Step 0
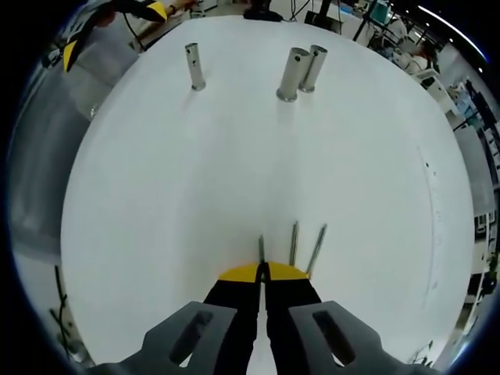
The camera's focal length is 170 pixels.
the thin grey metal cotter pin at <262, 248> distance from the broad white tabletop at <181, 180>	0.091 meters
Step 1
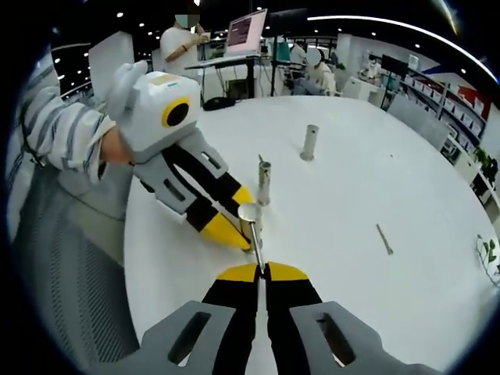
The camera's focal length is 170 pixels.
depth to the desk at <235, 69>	1.563 meters
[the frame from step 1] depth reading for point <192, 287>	0.142 meters
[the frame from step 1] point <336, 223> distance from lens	0.199 meters
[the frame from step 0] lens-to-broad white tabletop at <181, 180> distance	0.135 meters
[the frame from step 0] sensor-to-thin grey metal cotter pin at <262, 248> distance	0.125 meters
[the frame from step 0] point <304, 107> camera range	0.170 meters
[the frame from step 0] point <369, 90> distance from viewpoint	0.209 meters
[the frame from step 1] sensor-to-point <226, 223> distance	0.141 meters
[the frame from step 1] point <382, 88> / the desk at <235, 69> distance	3.148 meters
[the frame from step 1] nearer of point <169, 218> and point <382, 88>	point <169, 218>
